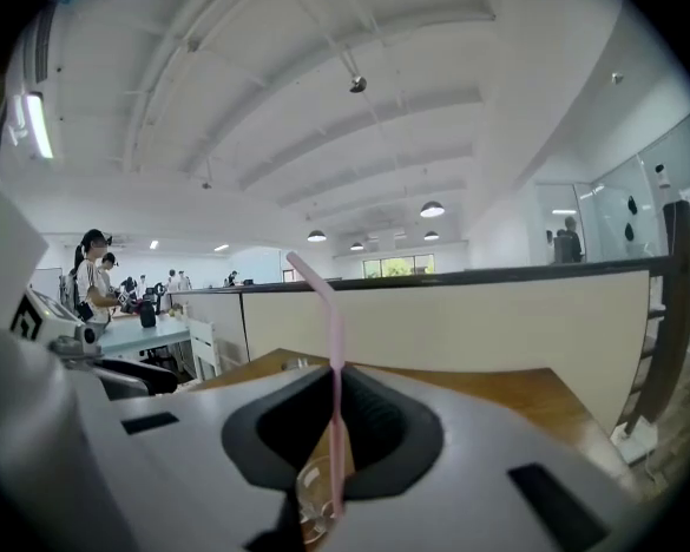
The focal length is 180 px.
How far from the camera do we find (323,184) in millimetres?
4273

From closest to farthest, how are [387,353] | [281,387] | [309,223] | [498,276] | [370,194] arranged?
[281,387], [498,276], [387,353], [370,194], [309,223]

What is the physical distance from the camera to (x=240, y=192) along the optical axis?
151.67 inches

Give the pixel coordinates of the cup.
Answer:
(313, 494)

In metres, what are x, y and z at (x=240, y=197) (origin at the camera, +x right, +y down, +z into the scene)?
(-2.766, -2.081, 4.070)

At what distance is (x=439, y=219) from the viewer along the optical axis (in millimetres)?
4955

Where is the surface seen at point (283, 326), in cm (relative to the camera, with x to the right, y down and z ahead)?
(-26.9, 22.1, 74.3)

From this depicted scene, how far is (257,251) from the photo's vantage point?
490.9 centimetres

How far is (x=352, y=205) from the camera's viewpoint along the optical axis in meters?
5.113

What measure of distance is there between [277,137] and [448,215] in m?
4.896

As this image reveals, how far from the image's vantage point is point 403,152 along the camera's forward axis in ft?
10.797

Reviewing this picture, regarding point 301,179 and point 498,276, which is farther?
point 301,179

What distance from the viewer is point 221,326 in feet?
3.300

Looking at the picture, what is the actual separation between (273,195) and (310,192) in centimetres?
107.0

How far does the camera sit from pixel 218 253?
15.290 feet

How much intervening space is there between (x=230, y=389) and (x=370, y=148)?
162.81 inches

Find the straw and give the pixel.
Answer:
[335, 329]

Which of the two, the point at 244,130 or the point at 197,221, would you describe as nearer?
the point at 244,130

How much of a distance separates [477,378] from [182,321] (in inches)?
76.07
